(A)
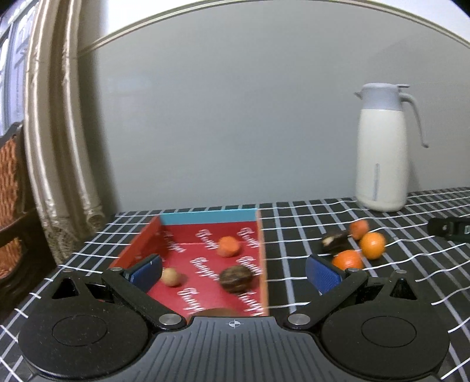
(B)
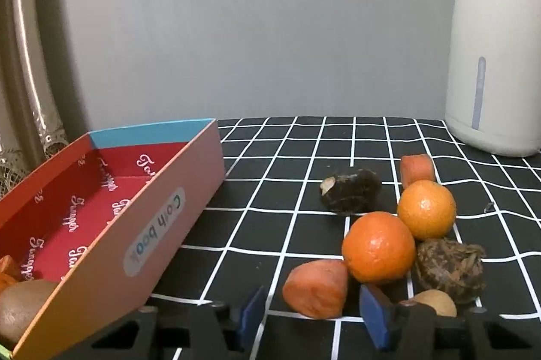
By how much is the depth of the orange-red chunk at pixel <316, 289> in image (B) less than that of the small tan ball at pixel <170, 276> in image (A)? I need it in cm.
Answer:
10.8
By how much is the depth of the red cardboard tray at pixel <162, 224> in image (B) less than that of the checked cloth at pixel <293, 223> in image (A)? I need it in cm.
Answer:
21.6
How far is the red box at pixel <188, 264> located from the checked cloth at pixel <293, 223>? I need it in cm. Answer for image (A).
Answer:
20.6
